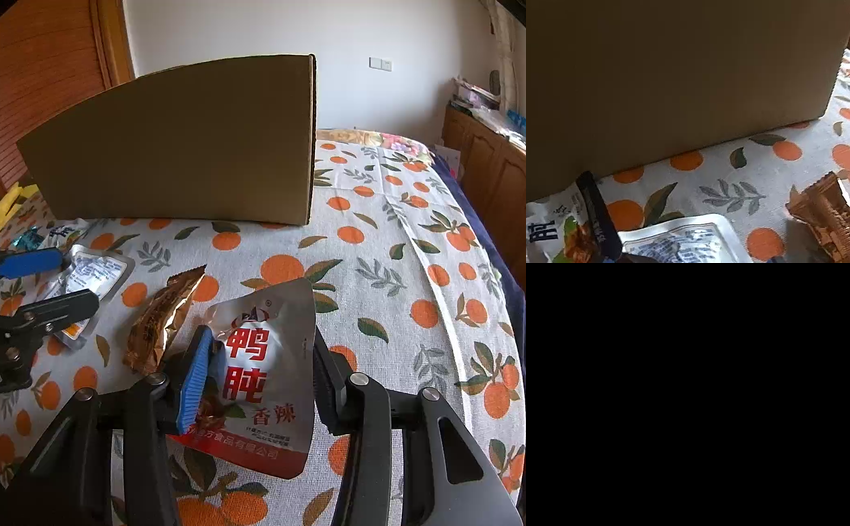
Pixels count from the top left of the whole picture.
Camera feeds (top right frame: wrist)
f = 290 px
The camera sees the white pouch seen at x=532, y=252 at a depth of 11.5 cm.
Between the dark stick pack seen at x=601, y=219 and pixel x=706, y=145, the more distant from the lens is pixel x=706, y=145.
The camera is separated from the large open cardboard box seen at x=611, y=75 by 13.2 cm.
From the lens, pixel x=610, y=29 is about 11.7 cm away.
